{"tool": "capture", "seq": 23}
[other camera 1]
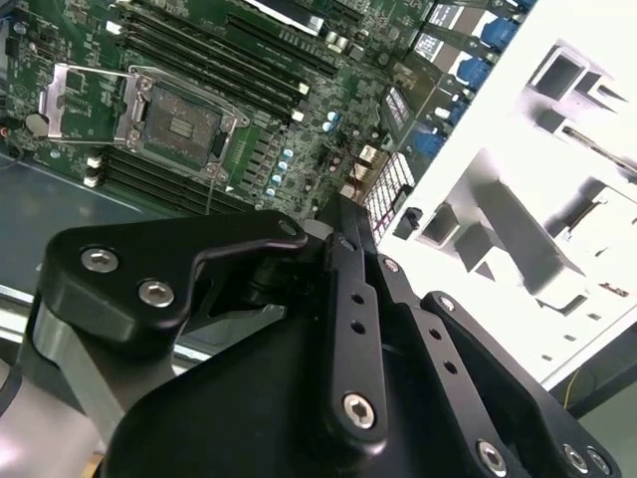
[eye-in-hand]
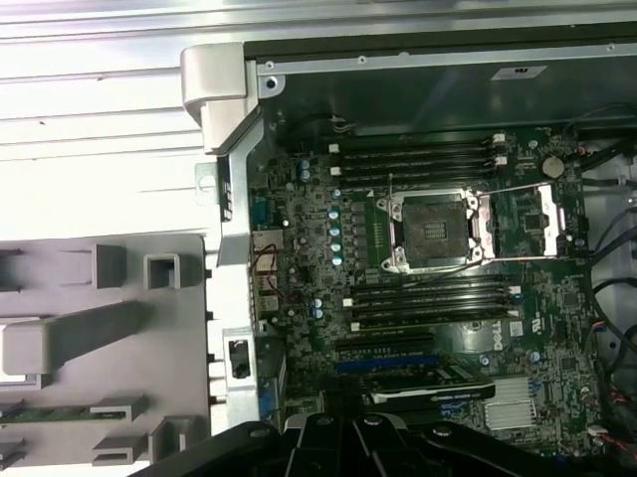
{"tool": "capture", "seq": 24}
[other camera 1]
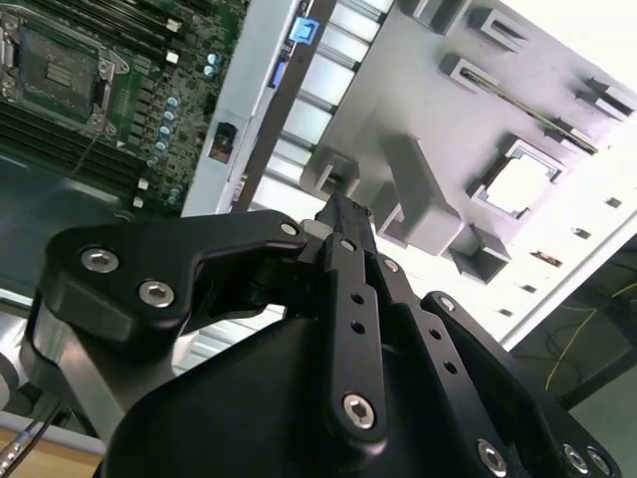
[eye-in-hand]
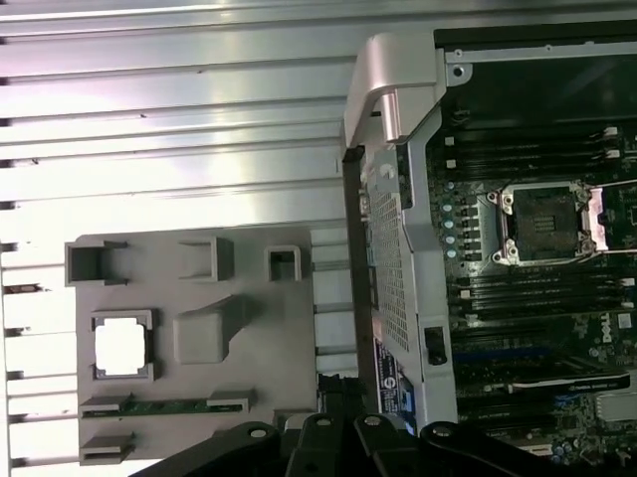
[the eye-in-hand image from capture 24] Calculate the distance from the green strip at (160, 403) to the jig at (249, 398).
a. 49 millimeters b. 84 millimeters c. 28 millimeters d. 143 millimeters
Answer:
b
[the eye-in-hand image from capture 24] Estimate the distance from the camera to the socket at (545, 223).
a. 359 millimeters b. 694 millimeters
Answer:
a
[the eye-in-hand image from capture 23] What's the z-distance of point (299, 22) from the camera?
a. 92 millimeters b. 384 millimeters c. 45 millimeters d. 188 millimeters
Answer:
b
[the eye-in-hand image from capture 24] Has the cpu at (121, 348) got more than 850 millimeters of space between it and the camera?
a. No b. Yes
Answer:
a
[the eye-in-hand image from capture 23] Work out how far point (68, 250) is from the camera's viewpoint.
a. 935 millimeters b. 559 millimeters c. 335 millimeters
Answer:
c
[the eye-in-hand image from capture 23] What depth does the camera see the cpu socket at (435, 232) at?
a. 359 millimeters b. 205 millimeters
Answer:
a
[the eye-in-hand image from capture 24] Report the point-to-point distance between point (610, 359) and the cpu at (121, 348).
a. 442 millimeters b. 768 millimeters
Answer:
a
